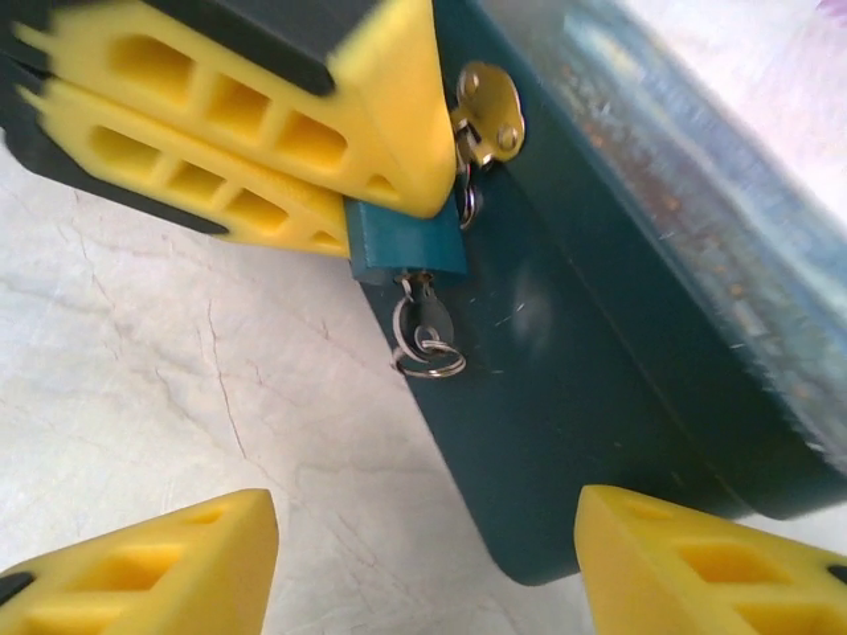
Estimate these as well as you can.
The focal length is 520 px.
**How far does the hand have to reach forward to get level with the key at pixel [430, 322]?**
Estimated 2.3 cm.

**Point to the dark teal tin.**
[596, 397]

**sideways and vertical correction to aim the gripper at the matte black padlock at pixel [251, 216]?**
I don't see a matte black padlock.

**What's the depth to the small blue padlock at pixel [404, 246]?**
That's 9.7 cm.

